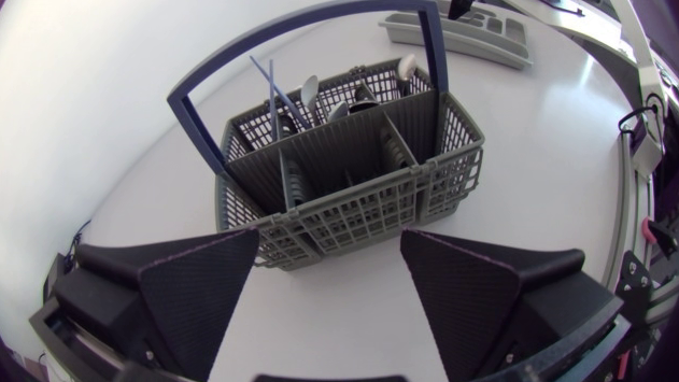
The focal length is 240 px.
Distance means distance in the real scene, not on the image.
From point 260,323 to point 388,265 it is 15.6 cm.
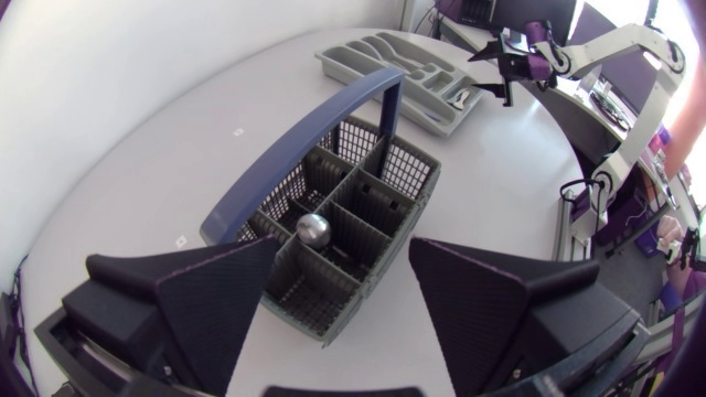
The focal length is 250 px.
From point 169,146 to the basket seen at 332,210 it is 40.3 cm.
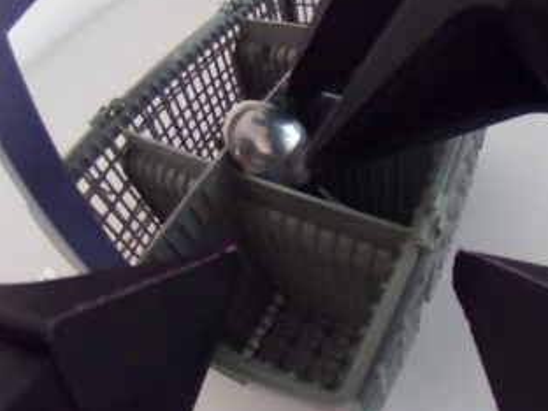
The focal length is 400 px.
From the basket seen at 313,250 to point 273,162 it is 3.4 cm.
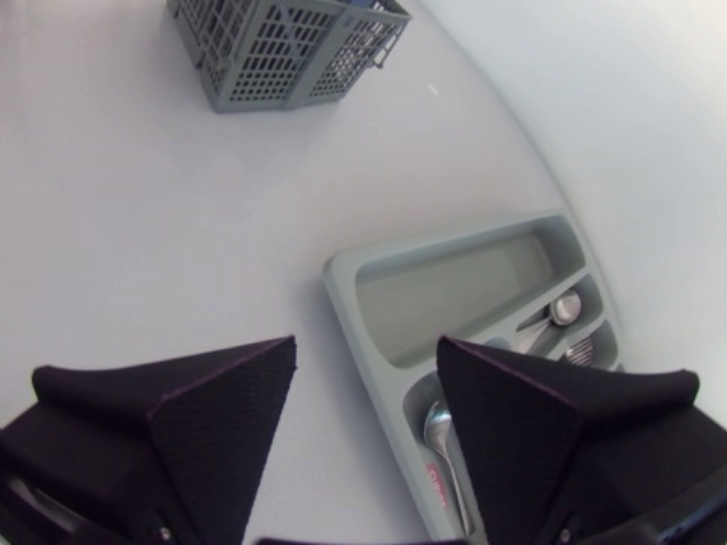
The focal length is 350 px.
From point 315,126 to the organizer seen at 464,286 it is 20.3 cm.
